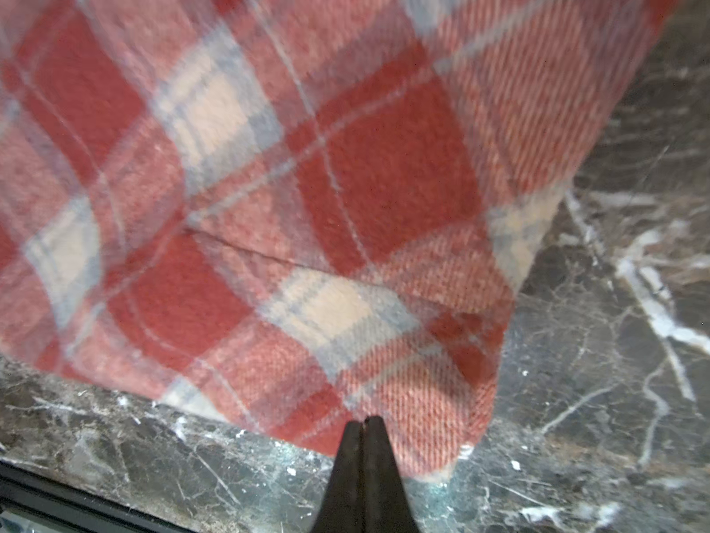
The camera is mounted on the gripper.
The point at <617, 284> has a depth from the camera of 108 mm.
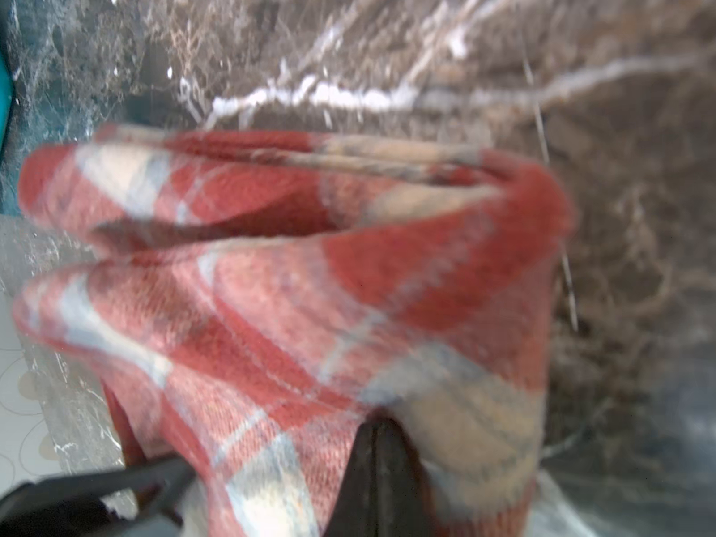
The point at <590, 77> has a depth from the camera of 58 mm.
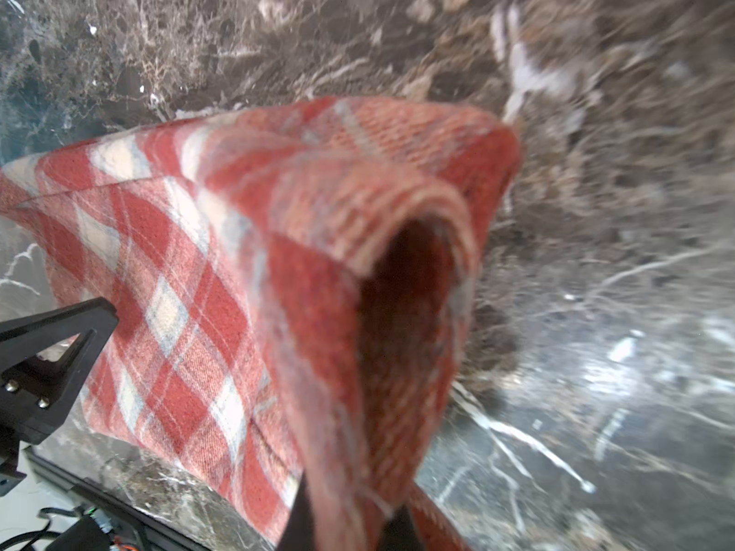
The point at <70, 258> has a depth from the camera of 265 mm.
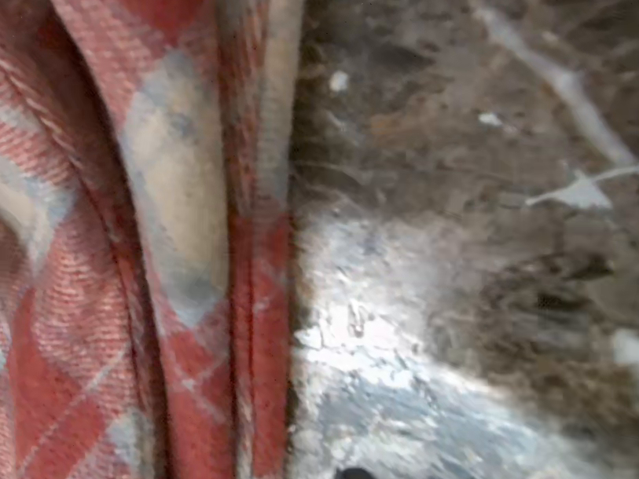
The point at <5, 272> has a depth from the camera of 153 mm.
